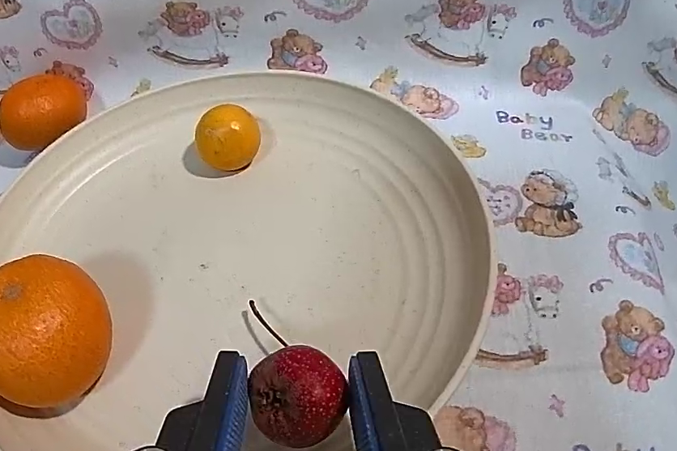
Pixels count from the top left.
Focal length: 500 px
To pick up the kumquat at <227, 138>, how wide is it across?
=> Side to side, the width of the kumquat at <227, 138> is about 2.9 cm.
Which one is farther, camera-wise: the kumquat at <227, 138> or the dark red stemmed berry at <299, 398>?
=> Of the kumquat at <227, 138> and the dark red stemmed berry at <299, 398>, the more distant from the viewpoint is the kumquat.
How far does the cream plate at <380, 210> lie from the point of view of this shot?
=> Along the camera's viewing axis, the cream plate at <380, 210> is 18.7 cm out.
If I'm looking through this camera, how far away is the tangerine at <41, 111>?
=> From the viewpoint of this photo, the tangerine at <41, 111> is 22.4 cm away.
